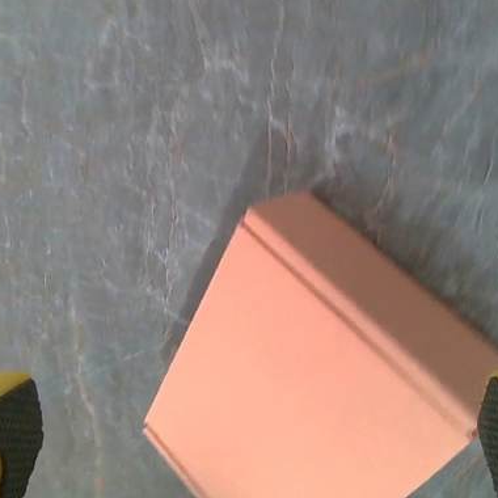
is the salmon-orange shallow cardboard box at (323, 388) more right than the gripper fingers
Yes or no?
Answer: yes
Distance of the salmon-orange shallow cardboard box at (323, 388) from the lens? Tell me briefly.
Answer: Maybe 7.1 inches.
